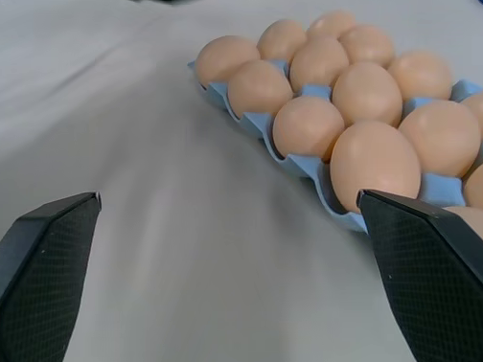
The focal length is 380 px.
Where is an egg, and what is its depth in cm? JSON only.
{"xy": [374, 158], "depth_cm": 17.8}
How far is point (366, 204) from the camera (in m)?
0.100
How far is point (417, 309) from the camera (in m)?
0.075
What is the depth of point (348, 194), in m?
0.180
